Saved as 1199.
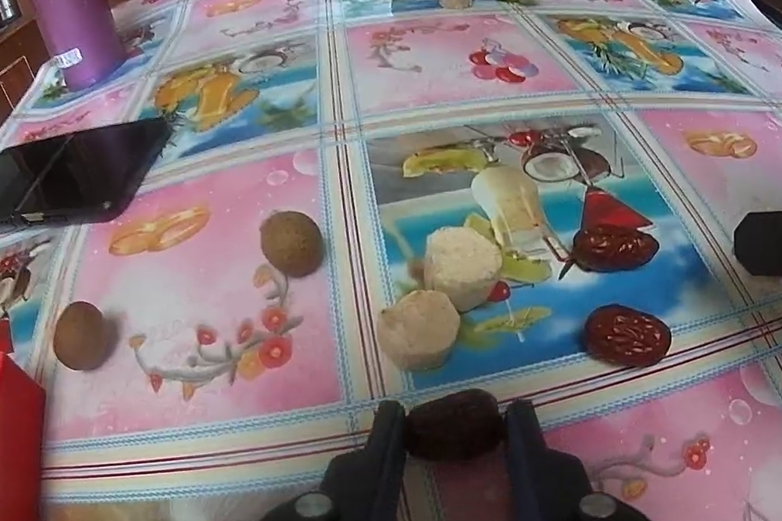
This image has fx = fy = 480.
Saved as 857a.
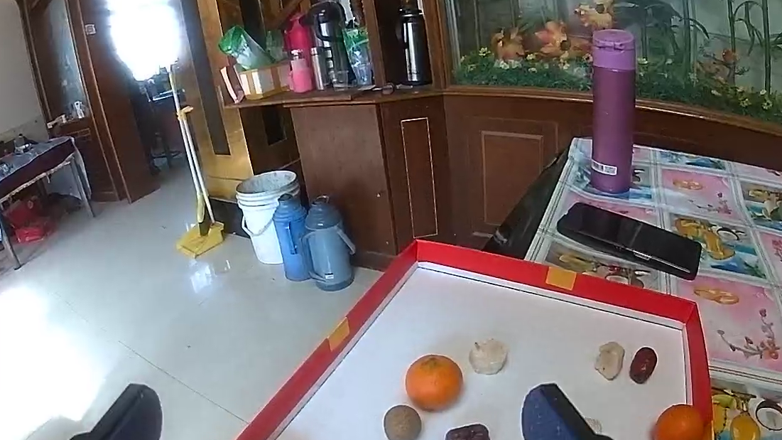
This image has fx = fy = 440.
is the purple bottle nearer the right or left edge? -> right
